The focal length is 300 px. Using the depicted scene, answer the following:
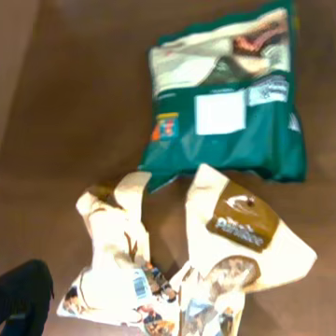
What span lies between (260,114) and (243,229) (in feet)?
0.391

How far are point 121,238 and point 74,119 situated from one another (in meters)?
0.246

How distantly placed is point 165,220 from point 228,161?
0.127 m

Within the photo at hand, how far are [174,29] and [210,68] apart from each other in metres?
0.188

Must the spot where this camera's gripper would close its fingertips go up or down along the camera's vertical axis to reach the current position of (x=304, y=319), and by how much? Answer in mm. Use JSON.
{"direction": "down", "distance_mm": 126}

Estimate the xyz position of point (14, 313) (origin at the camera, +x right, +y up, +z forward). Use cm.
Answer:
(-3.8, -3.7, 8.3)

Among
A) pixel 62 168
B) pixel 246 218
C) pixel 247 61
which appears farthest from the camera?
pixel 62 168

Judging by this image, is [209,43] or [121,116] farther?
[121,116]

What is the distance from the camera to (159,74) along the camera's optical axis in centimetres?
37.3

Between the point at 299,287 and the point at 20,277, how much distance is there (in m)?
0.305

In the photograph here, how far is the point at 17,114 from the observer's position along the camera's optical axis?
59.7 centimetres

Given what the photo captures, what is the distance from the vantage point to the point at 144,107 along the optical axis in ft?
1.548

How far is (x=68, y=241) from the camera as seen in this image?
46.5cm

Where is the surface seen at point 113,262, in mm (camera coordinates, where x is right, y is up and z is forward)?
(-61, -108, 359)

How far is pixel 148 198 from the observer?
42.4 centimetres

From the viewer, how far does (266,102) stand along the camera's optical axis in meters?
0.296

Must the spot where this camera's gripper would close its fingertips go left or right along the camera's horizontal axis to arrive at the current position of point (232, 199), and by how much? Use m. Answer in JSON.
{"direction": "right", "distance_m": 0.053}

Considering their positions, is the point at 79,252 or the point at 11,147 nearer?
the point at 79,252

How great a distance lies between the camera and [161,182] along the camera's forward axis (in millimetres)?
368

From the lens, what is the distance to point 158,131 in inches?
13.83

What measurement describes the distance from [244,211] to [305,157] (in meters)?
0.105

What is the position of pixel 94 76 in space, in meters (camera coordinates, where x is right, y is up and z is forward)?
(-0.124, 0.157, 0.539)

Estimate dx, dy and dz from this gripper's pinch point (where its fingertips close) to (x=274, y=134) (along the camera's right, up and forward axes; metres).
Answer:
(0.097, 0.069, 0.208)

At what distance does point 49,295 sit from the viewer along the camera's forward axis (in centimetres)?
10.1

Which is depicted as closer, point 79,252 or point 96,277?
point 96,277

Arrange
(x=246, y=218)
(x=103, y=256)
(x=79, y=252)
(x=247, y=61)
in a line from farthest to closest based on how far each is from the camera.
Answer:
(x=79, y=252) > (x=103, y=256) > (x=247, y=61) > (x=246, y=218)

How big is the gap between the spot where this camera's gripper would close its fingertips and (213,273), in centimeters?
23.1
